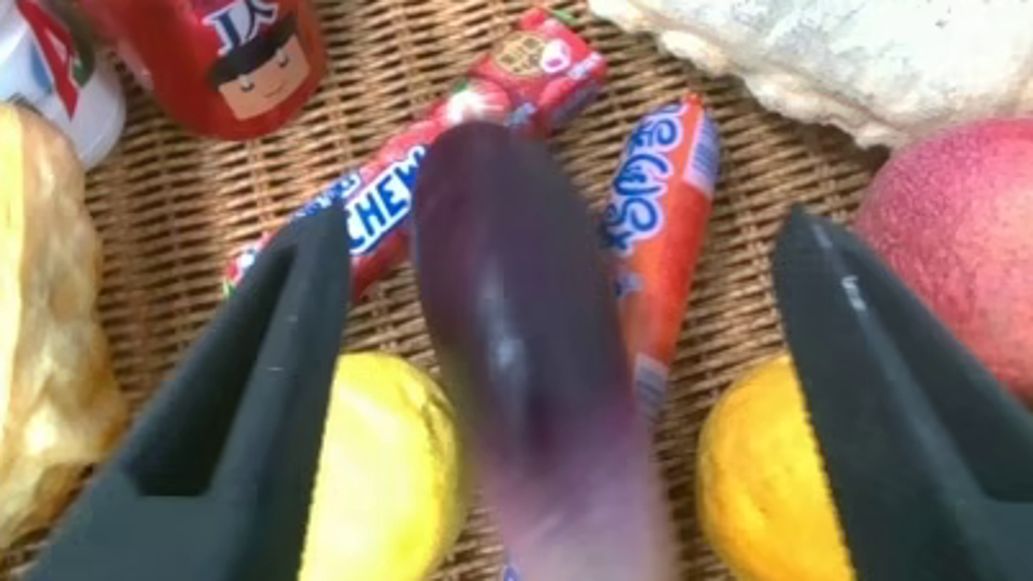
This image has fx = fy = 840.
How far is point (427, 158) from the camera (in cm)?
22.8
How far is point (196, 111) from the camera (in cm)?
24.4
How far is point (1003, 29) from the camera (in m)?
0.222
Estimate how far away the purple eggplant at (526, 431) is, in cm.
18.8
